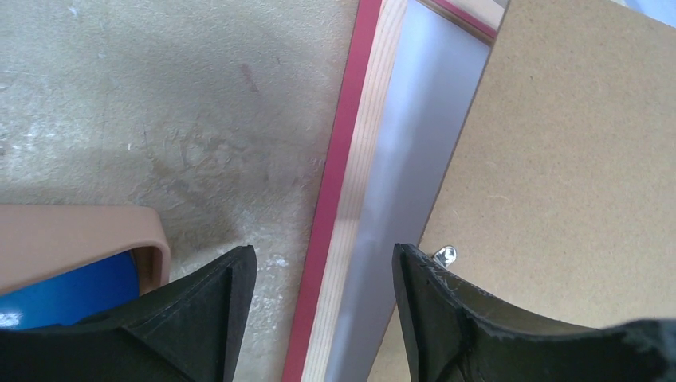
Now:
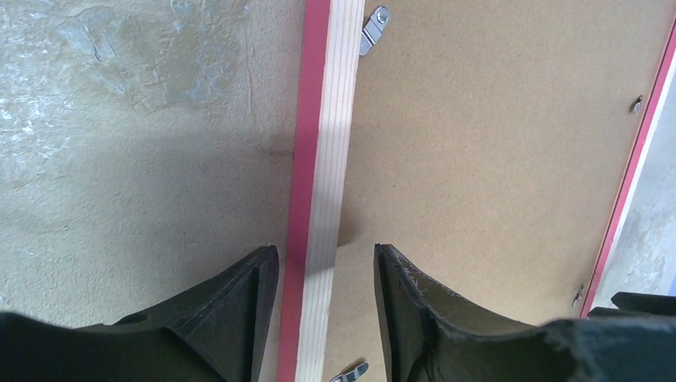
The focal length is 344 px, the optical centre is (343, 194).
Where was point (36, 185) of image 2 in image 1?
[265, 356]
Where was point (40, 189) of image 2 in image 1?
[266, 358]
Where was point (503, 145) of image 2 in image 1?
hidden
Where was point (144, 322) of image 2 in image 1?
on the gripper
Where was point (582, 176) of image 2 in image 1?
hidden
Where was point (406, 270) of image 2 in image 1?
on the gripper
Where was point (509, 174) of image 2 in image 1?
hidden
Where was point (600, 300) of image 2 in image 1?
out of view
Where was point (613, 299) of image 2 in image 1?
out of view
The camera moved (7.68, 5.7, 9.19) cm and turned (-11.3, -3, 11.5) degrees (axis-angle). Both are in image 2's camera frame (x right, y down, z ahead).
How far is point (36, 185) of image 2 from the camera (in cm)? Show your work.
Match in image 1: (265, 356)
Lens distortion: small
With the camera's turn undone = (265, 356) rotated by (11.3, 3, -11.5) degrees = (313, 288)
Shift in x = 313 - 36 = 277 px
Pixels from centre = 313 - 343 = -30 px
Depth = (focal length * move right - pixels from centre * move ahead) / shift = (344 * 7.68 - (-30) * 9.19) / 277 = (2641.92 - (-275.7)) / 277 = 2917.62 / 277 = 10.5 cm
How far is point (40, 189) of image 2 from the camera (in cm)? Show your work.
Match in image 1: (266, 358)
Lens distortion: small
With the camera's turn undone = (266, 358) rotated by (11.3, 3, -11.5) degrees = (314, 290)
Shift in x = 314 - 40 = 274 px
Pixels from centre = 314 - 343 = -29 px
Depth = (focal length * move right - pixels from centre * move ahead) / shift = (344 * 7.68 - (-29) * 9.19) / 274 = (2641.92 - (-266.51)) / 274 = 2908.43 / 274 = 10.6 cm
